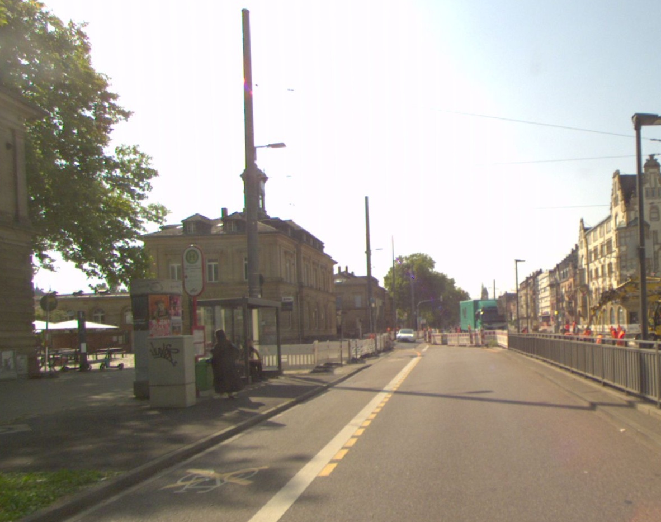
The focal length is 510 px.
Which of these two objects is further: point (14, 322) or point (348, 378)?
point (14, 322)

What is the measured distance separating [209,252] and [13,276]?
29157 millimetres

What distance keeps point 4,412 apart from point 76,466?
6.71 metres

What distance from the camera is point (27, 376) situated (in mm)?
20565

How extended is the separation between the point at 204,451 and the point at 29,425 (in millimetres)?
5101

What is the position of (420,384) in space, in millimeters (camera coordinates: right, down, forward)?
(2704, 3569, 14289)

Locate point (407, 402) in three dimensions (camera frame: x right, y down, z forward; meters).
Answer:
(1.81, 3.17, 11.10)

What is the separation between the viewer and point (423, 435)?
296 inches

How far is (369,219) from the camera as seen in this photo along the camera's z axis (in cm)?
4735

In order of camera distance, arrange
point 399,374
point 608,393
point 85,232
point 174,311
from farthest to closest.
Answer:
point 85,232 > point 399,374 > point 174,311 > point 608,393

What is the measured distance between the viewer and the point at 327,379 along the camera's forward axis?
57.1ft

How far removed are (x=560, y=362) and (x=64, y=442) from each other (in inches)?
435

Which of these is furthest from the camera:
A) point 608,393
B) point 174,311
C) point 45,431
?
point 174,311

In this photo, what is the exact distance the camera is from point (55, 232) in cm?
2755

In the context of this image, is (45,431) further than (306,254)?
No

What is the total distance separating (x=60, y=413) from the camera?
12.4m

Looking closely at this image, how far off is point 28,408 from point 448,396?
9602mm

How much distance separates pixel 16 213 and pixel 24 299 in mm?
3001

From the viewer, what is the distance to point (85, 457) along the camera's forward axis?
7.75 m

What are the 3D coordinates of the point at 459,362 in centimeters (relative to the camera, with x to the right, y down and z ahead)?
(562, 430, 2072)

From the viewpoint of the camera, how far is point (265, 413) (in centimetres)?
1076

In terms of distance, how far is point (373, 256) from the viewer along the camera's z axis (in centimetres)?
4709

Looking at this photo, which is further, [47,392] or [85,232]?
[85,232]
